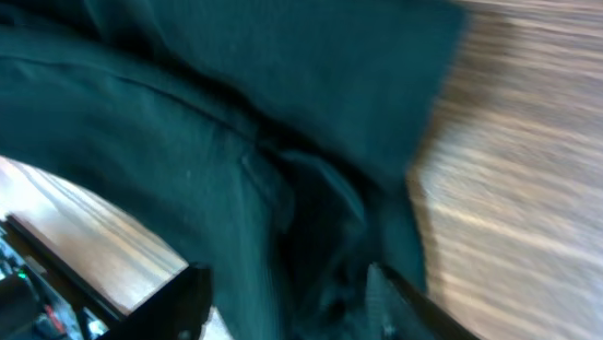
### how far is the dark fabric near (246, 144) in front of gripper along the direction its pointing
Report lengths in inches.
Depth-wise, along the approach, the dark fabric near (246, 144) lies in front of the fingers by 2.4 inches.

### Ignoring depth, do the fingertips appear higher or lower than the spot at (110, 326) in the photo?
The fingertips are higher in the photo.

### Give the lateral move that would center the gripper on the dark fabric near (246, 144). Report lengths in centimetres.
The left-right offset of the dark fabric near (246, 144) with respect to the end effector is 1.8 centimetres left.

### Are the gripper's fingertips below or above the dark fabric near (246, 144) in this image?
The gripper's fingertips appear below the dark fabric near (246, 144) in the image.

